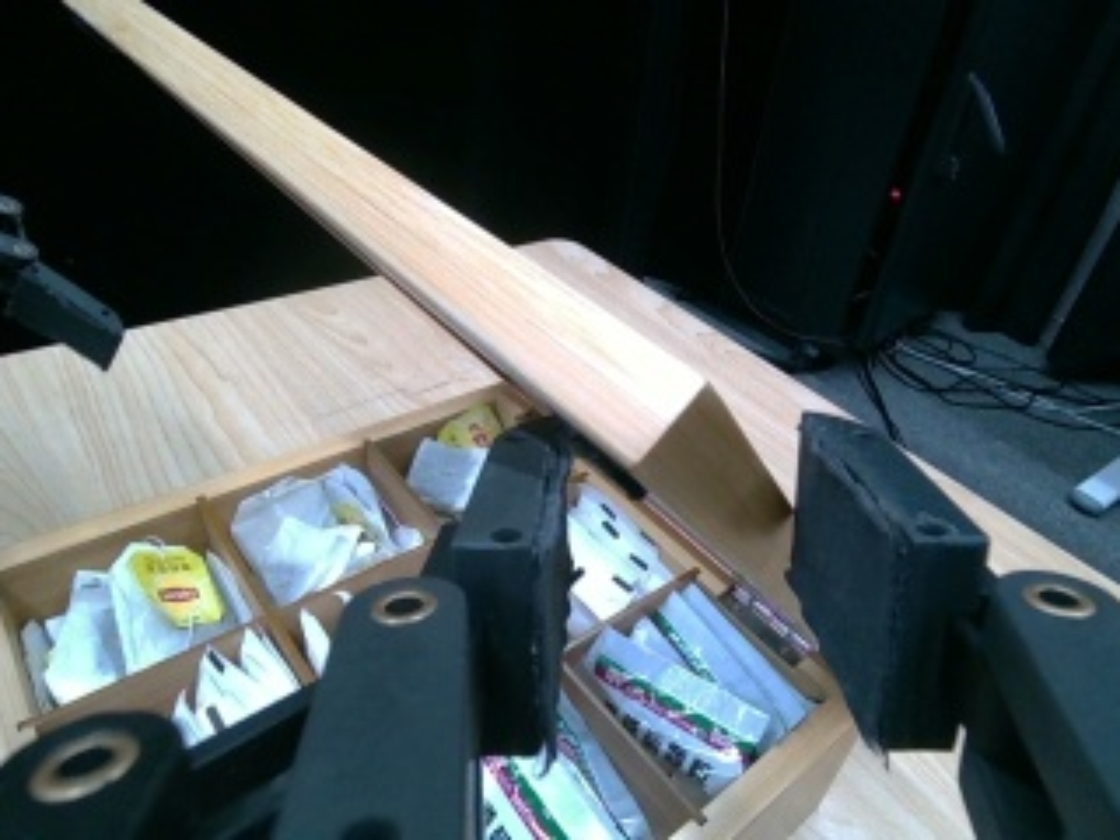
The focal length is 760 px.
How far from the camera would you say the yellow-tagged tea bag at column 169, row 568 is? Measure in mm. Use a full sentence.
Seen from the camera, the yellow-tagged tea bag at column 169, row 568 lies at a depth of 274 mm.
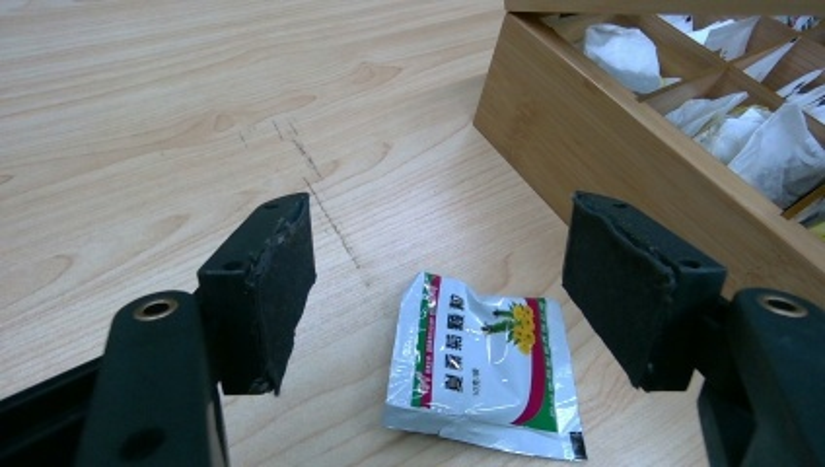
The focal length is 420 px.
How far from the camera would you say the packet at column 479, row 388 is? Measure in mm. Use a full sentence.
Seen from the camera, the packet at column 479, row 388 lies at a depth of 164 mm.
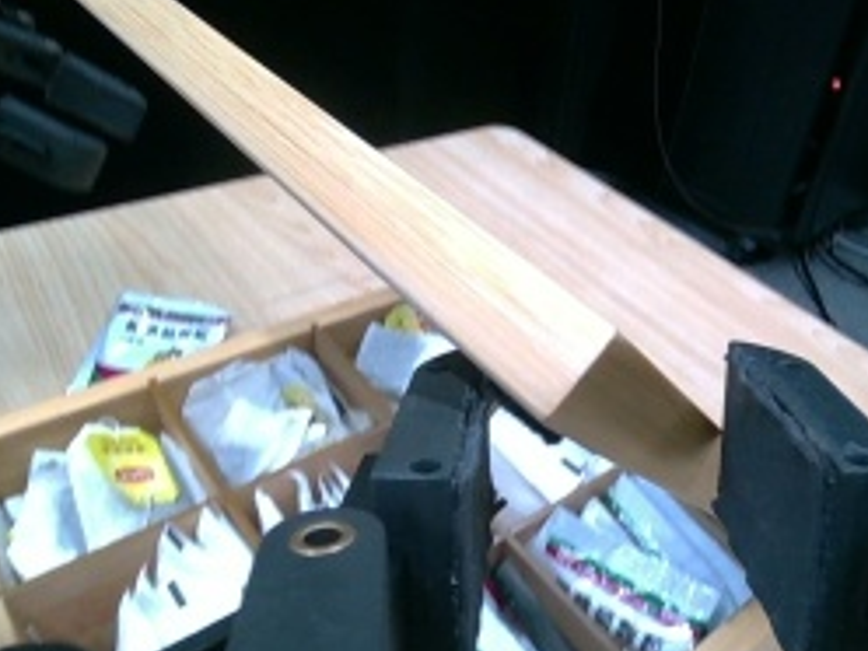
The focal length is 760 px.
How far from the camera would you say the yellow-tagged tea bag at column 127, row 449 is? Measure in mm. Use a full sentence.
Seen from the camera, the yellow-tagged tea bag at column 127, row 449 lies at a depth of 279 mm.
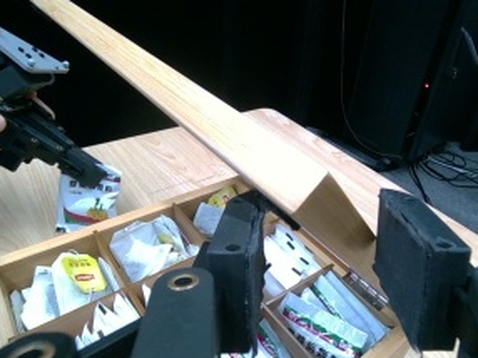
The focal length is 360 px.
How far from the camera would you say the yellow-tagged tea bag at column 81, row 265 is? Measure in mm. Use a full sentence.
Seen from the camera, the yellow-tagged tea bag at column 81, row 265 lies at a depth of 275 mm.
